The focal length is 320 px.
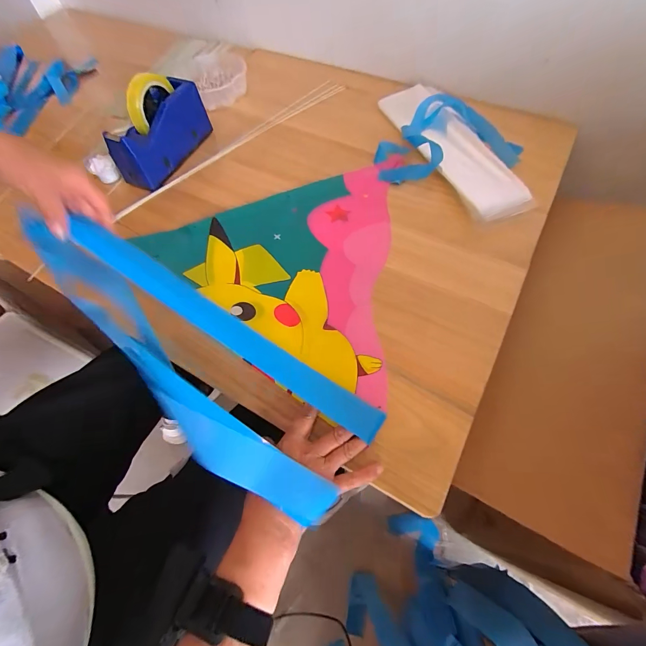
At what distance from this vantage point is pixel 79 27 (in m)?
1.105

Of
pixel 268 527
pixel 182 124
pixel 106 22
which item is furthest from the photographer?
pixel 106 22

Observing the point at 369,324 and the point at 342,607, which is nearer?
the point at 369,324

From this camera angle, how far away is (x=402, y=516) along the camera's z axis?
783mm

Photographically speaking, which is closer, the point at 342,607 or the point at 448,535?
the point at 342,607

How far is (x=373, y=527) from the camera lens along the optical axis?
788mm

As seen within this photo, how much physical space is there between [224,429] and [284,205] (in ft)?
1.289

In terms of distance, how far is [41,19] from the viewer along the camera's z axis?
1130mm

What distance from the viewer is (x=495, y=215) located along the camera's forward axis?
0.527 m

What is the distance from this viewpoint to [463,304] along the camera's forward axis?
0.473m

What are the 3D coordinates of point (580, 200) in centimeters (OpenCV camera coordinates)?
(51.0, -24.1, 64.0)

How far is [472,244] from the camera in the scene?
0.514 metres

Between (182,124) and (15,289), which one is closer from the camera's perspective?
(182,124)

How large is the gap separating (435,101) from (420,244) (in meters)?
0.349

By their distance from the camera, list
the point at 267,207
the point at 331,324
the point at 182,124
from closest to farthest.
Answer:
the point at 331,324 < the point at 267,207 < the point at 182,124

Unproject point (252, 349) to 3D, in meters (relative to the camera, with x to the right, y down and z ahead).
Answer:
(-0.082, 0.031, 0.377)

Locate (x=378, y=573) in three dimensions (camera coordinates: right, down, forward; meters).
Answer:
(0.126, 0.564, 0.728)

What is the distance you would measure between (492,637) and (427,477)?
0.666ft

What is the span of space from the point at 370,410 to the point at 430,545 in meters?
0.559

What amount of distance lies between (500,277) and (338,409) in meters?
0.319

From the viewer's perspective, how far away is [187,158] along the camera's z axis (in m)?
0.641

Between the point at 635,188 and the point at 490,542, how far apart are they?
821 mm

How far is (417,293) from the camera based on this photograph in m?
0.486
